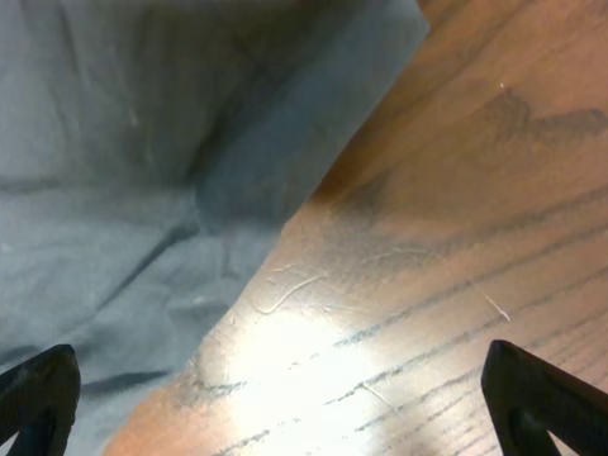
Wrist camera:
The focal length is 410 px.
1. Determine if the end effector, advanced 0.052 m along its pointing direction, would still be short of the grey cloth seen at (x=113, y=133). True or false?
true
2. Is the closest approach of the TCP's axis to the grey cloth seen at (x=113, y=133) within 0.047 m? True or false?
false
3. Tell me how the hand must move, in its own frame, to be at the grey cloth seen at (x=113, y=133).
0.067 m left, then 0.037 m up, then 0.093 m forward
